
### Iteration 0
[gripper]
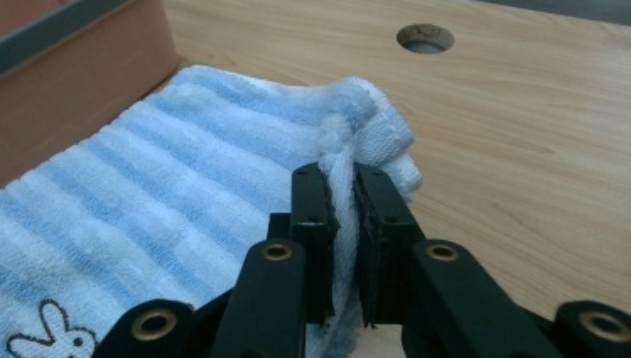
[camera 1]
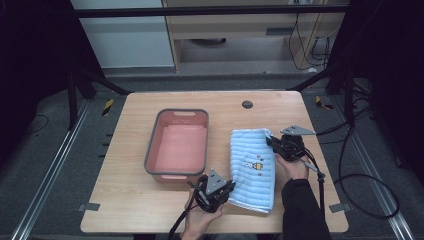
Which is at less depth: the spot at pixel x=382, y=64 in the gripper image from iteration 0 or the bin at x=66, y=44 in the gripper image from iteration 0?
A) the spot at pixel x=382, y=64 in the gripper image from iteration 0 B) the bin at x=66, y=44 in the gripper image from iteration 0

B

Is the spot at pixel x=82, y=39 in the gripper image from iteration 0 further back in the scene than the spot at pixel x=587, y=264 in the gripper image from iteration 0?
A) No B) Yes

B


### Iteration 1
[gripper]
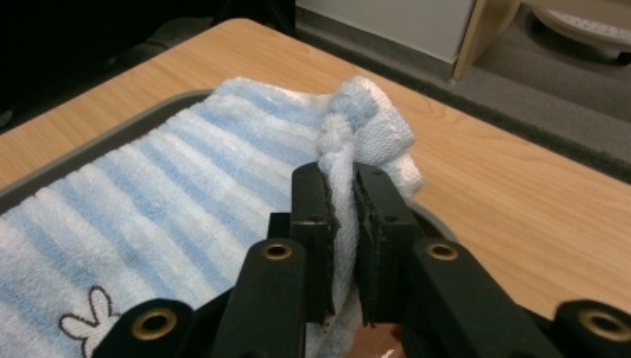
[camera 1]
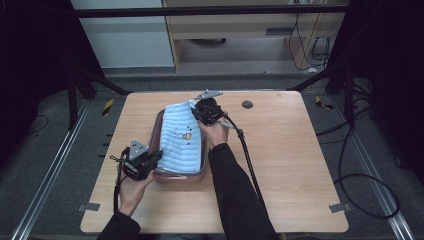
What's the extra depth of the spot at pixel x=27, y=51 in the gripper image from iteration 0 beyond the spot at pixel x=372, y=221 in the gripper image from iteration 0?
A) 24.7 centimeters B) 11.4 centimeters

B

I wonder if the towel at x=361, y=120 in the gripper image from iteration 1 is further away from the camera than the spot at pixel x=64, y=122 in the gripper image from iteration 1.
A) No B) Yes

A

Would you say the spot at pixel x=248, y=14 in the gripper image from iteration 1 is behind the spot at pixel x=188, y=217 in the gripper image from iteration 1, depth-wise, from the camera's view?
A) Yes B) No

A

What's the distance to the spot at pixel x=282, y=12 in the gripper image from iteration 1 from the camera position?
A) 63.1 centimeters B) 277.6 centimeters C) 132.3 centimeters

C

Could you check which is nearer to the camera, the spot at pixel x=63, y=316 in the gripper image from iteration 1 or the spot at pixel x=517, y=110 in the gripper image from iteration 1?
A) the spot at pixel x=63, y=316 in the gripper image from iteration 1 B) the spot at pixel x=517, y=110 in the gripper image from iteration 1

A

